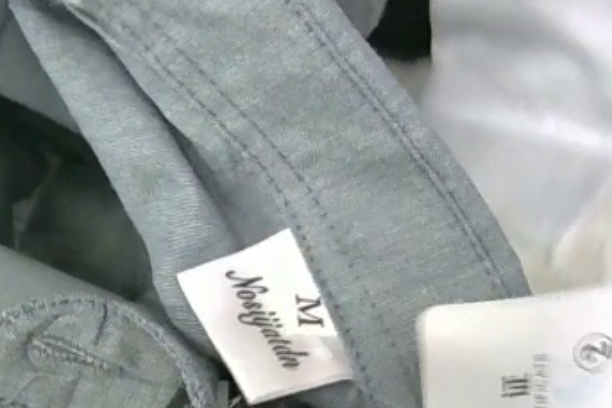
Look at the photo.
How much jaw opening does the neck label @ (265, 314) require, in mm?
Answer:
Around 21mm.
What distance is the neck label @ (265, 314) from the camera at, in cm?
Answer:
Around 12.7cm.
